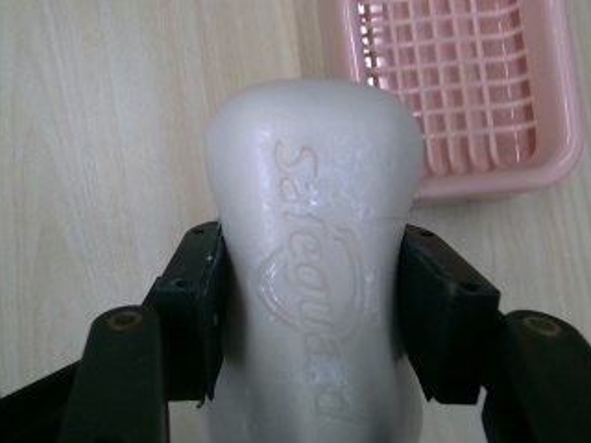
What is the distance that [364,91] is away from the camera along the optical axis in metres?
0.079

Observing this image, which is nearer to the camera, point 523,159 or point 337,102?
point 337,102

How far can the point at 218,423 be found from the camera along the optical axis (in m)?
0.080

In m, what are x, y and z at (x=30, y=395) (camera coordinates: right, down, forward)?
(-0.041, 0.027, 0.059)

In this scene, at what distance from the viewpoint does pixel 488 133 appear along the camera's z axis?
0.172 metres

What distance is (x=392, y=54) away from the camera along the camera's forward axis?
164 mm

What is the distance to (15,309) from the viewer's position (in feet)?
0.540

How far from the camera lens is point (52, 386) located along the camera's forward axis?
0.201ft

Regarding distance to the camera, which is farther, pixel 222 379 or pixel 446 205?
pixel 446 205

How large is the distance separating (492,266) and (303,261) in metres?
0.140

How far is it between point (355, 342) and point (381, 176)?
0.030 m

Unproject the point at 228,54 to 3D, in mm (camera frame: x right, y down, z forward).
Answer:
(-30, -75, 177)

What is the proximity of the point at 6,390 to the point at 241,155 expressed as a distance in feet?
0.552

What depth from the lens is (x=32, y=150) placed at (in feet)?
0.553

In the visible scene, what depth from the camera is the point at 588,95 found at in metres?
0.191

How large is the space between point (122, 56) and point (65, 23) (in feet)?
0.100

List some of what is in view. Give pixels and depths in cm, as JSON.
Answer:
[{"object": "dish", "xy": [554, 139], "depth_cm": 15.7}, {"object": "soap bar", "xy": [316, 240], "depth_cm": 7.3}]
